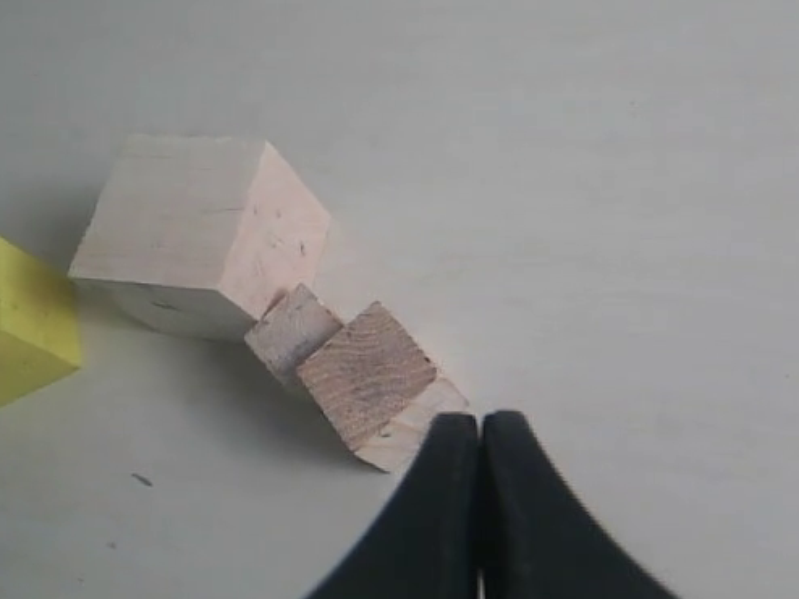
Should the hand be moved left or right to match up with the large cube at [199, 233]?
Left
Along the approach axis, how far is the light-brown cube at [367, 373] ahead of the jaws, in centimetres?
20cm
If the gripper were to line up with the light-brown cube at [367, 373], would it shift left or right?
Left
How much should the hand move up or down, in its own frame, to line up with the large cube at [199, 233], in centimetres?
Down by 5cm
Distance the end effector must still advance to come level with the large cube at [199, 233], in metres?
0.24m
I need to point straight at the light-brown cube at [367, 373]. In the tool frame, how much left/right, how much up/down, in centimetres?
Left by 4cm, down by 10cm
